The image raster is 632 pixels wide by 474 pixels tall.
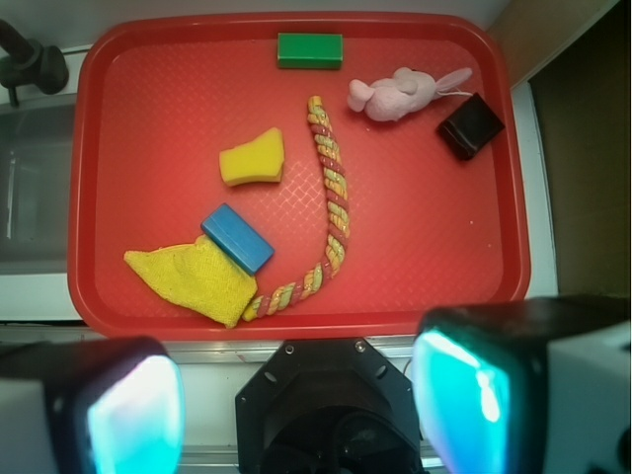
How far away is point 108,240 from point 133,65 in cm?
17.0

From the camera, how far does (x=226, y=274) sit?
27.0cm

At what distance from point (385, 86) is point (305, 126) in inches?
3.08

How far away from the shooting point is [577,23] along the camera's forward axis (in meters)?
0.209

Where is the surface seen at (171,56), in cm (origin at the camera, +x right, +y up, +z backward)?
(-12.4, 17.8, -30.3)

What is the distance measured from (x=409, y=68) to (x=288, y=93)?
12.0cm

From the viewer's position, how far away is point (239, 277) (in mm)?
271

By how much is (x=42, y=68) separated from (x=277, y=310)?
319mm

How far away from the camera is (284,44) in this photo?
295 mm

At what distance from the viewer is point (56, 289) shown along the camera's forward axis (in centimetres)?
29.2

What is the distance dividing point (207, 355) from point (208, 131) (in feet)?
0.665

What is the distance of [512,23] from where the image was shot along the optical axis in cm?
27.7

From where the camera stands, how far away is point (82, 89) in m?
0.286

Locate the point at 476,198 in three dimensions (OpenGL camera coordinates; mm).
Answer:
(164, 40, -298)

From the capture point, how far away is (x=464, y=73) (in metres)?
0.278

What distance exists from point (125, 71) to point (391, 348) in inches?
14.05

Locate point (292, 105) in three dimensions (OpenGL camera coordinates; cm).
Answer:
(-0.7, 12.7, -30.1)

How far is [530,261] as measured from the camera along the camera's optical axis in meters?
0.281
